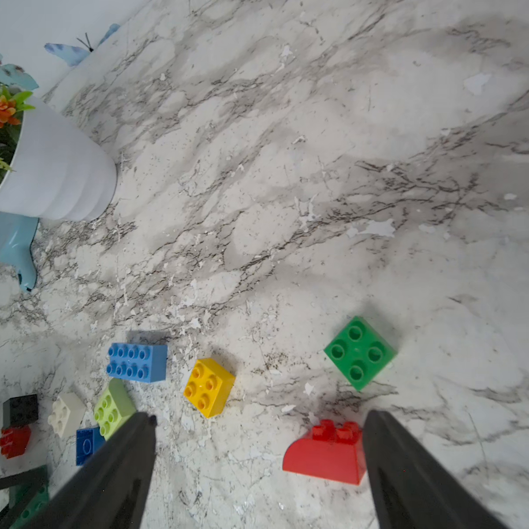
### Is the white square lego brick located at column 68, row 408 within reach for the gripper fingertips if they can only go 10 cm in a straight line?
No.

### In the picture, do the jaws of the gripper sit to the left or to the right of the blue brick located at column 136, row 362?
right

